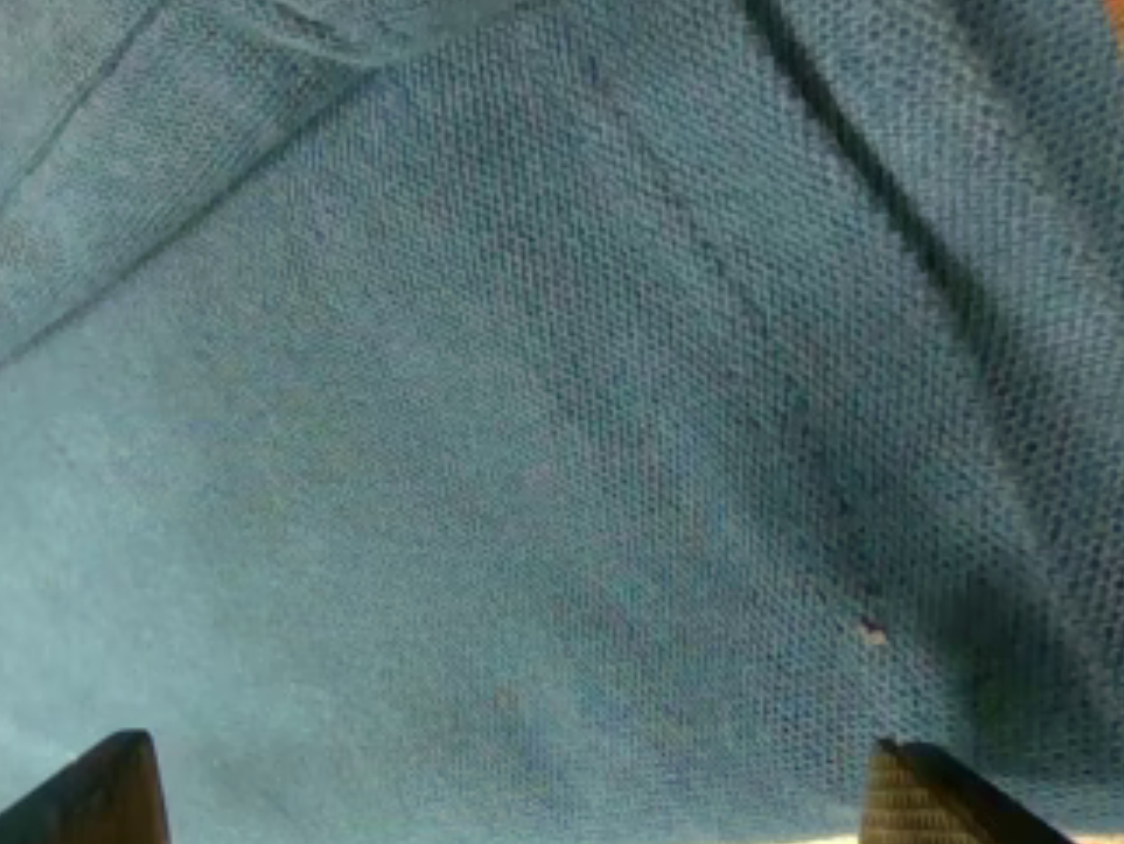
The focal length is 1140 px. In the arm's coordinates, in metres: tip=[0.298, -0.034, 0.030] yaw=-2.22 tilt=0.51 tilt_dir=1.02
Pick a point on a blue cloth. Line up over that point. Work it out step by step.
Blue cloth: pixel (320, 271)
Where the gripper would land: (697, 568)
Error right in the image ≈ -0.052 m
Error up in the image ≈ 0.024 m
Image right, in the arm's axes = (cos(yaw), sin(yaw)) = (cos(-2.22), sin(-2.22)) = (-0.605, -0.797)
Image up, in the arm's axes = (-sin(yaw), cos(yaw)) = (0.797, -0.605)
Move = error right · image right + error up · image up = -0.052 · (-0.605, -0.797) + 0.024 · (0.797, -0.605) = (0.051, 0.027) m
Target = tip + move = (0.298, -0.034) + (0.051, 0.027) = (0.349, -0.007) m
Distance to move = √(0.051² + 0.027²) = 0.058 m
Lined up already (within 0.02 m)? 0.058 ≥ 0.02, so no
